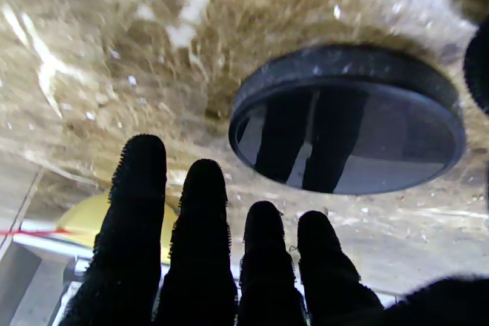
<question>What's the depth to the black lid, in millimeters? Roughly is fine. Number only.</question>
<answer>109</answer>
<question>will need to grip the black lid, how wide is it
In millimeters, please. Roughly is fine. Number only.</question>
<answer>79</answer>
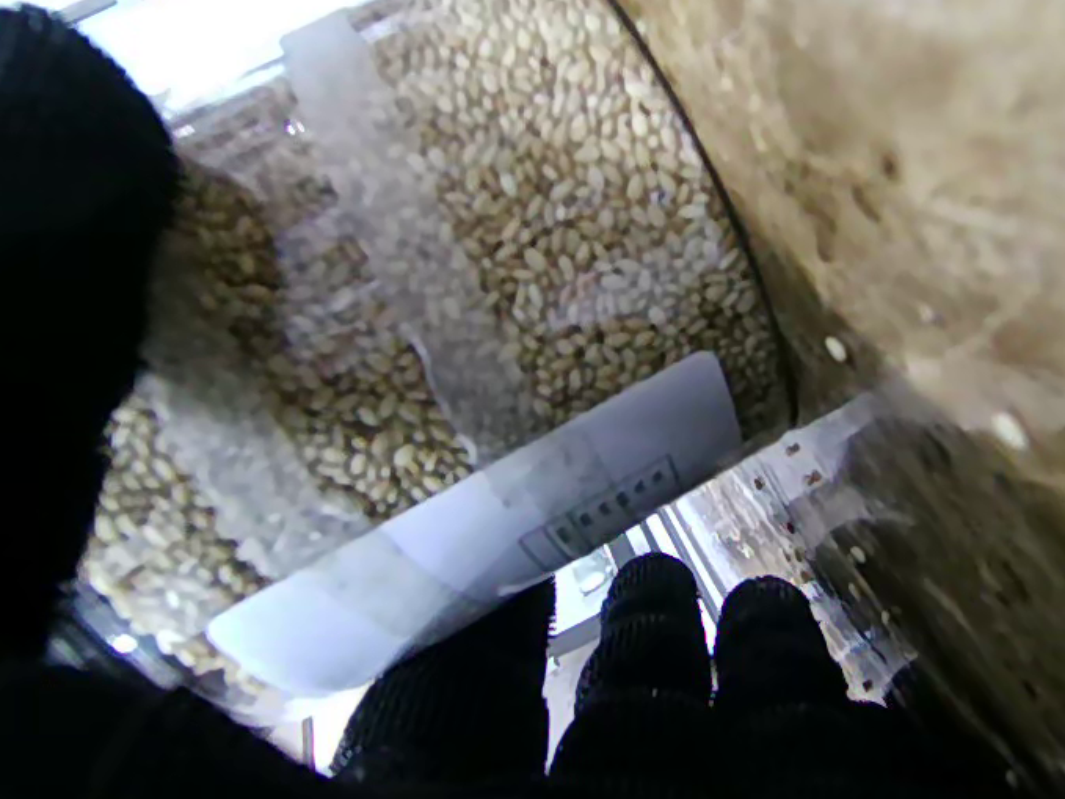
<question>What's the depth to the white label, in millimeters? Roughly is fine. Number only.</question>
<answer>90</answer>
